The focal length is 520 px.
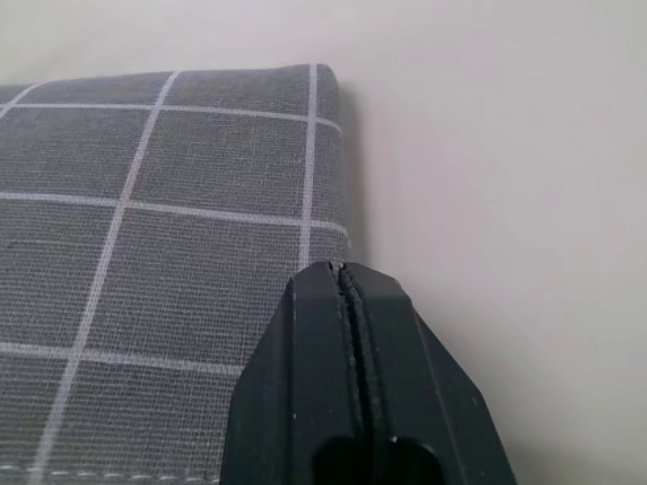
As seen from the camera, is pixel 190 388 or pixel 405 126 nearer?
pixel 190 388

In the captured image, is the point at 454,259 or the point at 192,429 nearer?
the point at 192,429

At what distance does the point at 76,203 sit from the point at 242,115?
46 millimetres

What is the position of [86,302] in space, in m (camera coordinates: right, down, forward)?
(-0.044, 0.011, 0.092)

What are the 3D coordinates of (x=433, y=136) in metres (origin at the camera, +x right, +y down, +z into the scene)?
(0.028, -0.028, 0.139)

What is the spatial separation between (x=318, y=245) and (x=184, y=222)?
0.093ft

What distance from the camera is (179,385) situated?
0.274 ft

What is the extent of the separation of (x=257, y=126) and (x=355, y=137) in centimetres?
2.9

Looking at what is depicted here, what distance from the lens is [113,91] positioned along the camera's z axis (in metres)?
0.134

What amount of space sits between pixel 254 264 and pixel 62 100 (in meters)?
0.074

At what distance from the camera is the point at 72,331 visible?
0.088m

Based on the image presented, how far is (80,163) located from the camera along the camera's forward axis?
11.4 centimetres

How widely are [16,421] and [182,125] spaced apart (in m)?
0.075

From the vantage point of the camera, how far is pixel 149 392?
8.2cm

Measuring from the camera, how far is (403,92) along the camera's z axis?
151 millimetres

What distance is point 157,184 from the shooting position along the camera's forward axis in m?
0.112

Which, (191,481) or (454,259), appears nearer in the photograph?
(191,481)

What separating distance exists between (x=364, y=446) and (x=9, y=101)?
5.03 inches

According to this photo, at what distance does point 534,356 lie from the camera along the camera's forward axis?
0.324ft

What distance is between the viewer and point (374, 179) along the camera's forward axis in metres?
0.133

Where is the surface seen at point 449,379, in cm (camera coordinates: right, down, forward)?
(1.6, 1.7, 6.6)
